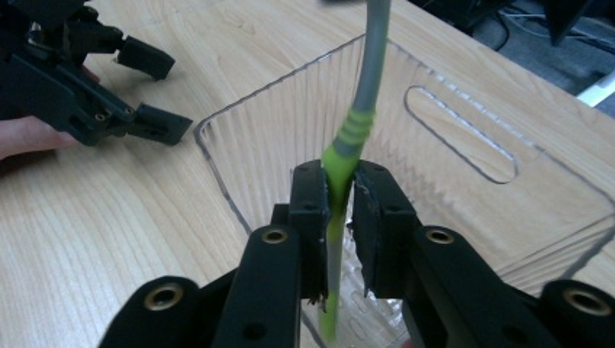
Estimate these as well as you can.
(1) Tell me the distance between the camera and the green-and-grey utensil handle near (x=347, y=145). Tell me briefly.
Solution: Depth: 95 mm.
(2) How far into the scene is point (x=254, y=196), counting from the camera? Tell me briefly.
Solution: The depth is 158 mm.
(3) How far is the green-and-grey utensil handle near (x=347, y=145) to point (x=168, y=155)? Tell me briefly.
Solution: They're about 186 mm apart.
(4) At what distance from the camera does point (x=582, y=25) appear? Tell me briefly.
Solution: Looks like 1537 mm.
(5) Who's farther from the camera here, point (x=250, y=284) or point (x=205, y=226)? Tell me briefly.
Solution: It's point (x=205, y=226).
